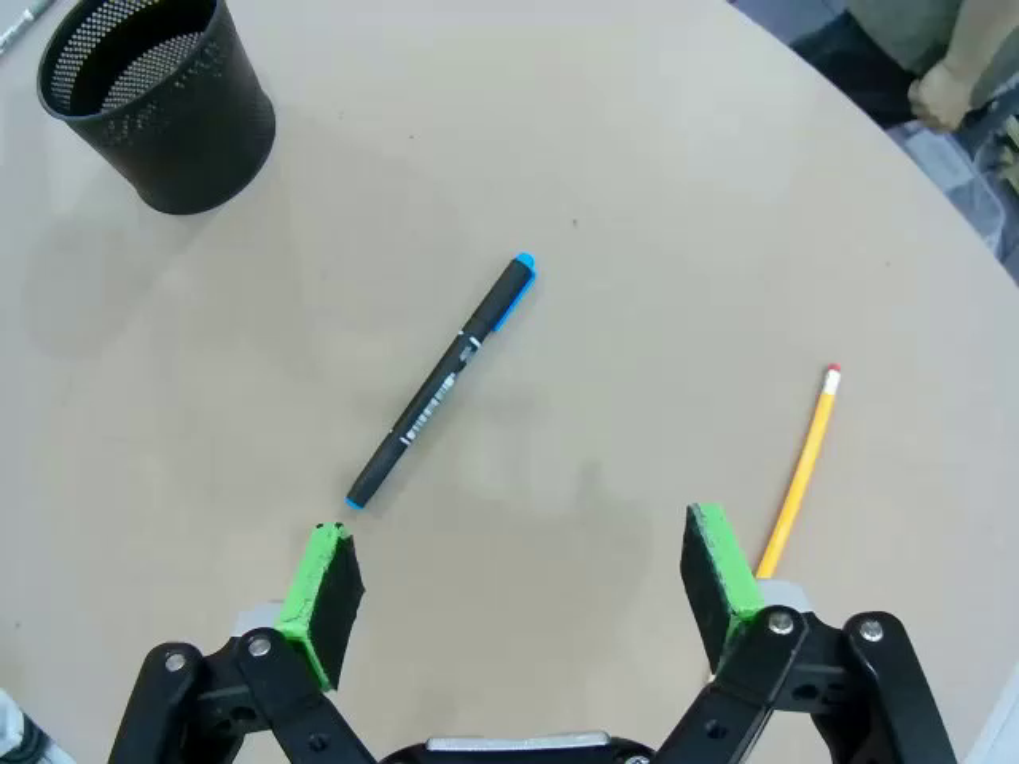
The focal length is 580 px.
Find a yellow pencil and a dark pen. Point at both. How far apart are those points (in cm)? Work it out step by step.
Yellow pencil: at (804, 468), depth ≈ 26.5 cm
Dark pen: at (515, 282), depth ≈ 24.6 cm
Offset across the image ≈ 17.0 cm
Depth offset = 26.5 - 24.6 = 1.9 cm
Straight-line distance = √(offset across the image² + depth offset²) = √(17.0² + 1.9²) = 17.1 cm
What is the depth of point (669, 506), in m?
0.256
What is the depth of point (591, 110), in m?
0.267
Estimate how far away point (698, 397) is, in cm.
26.2
